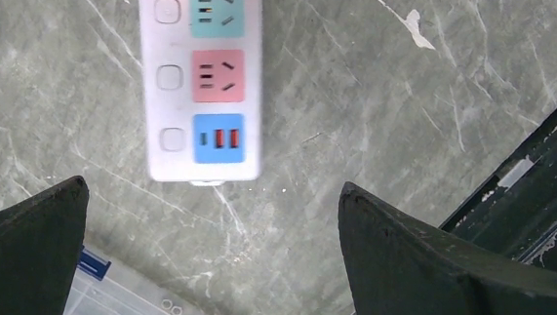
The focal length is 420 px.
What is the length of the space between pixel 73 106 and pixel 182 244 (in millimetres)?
137

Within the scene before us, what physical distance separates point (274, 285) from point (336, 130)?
0.454 feet

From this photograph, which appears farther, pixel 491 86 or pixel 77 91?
pixel 491 86

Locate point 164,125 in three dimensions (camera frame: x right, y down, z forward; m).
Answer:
(-0.077, -0.022, 0.276)

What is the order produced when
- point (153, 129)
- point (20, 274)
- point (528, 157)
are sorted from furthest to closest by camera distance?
point (528, 157) > point (153, 129) > point (20, 274)

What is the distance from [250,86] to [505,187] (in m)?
0.22

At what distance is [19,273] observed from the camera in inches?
3.74

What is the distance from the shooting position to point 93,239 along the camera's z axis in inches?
12.85

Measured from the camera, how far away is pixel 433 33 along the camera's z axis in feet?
1.01

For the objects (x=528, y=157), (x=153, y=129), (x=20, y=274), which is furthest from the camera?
(x=528, y=157)

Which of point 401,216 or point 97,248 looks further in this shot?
point 97,248

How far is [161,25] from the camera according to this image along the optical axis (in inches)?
10.21

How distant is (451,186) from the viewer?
34.6cm

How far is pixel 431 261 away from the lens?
85 millimetres

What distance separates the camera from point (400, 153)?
0.33m

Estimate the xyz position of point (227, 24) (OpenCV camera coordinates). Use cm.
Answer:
(-3.3, -8.4, 26.3)

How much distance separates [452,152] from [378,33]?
0.11 m

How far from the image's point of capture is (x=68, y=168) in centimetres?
30.8

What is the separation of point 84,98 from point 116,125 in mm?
30

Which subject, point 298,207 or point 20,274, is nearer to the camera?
point 20,274

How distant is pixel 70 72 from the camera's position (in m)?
0.29

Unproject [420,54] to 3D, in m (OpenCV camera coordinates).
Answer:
(0.101, -0.075, 0.313)

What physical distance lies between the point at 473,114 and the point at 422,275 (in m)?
0.27
